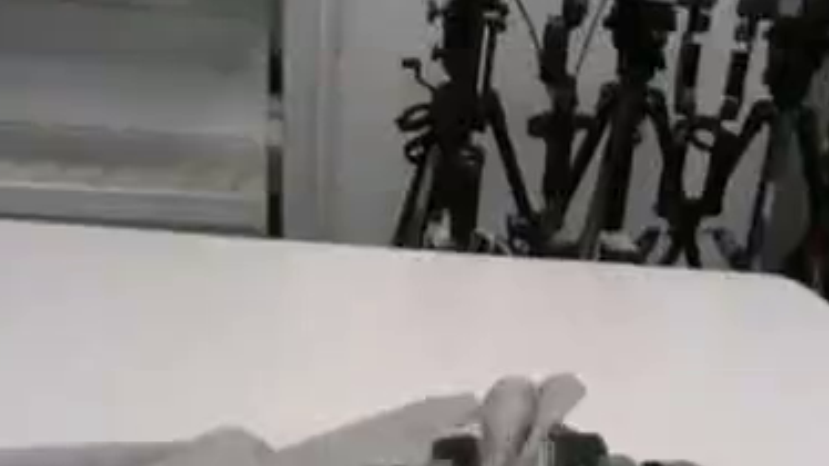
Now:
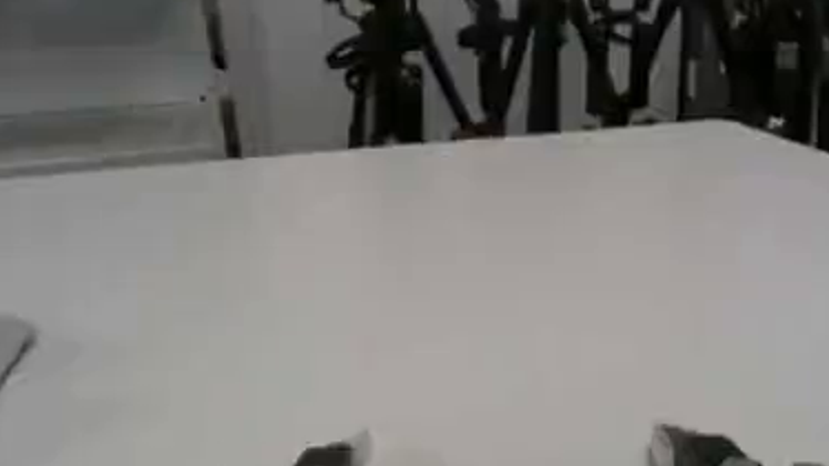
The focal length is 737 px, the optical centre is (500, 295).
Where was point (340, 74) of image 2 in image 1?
[404, 140]
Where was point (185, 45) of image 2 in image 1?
[262, 85]
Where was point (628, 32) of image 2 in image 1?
[710, 139]
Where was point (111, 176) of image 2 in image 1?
[119, 238]
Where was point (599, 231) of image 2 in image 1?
[600, 433]
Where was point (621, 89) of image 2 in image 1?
[694, 194]
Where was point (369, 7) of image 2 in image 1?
[445, 78]
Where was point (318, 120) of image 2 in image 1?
[382, 175]
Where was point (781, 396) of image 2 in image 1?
out of view
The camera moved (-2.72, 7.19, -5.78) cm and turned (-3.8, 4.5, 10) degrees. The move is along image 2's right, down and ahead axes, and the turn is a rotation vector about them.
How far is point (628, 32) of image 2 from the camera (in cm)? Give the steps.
In image 1: (710, 139)
Lens distortion: small
Without the rotation = (710, 139) rotated by (3.8, -4.5, -10) degrees = (618, 61)
Disparity in y = 61 − 32 = 29 px
Pixels from centre = 61 − 295 = -234 px
Depth = (focal length × move down − pixels from centre × move ahead) ÷ disparity = (737 × 7.19 − (-234) × (-5.78)) ÷ 29 = (5299.03 − 1352.52) ÷ 29 = 3946.51 ÷ 29 = 136.1 cm
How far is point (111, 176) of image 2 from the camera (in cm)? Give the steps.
In image 1: (119, 238)
Lens distortion: small
Without the rotation = (119, 238) rotated by (3.8, -4.5, -10) degrees = (32, 261)
Disparity in y = 261 − 176 = 85 px
Pixels from centre = 261 − 295 = -34 px
Depth = (focal length × move down − pixels from centre × move ahead) ÷ disparity = (737 × 7.19 − (-34) × (-5.78)) ÷ 85 = (5299.03 − 196.52) ÷ 85 = 5102.51 ÷ 85 = 60.0 cm
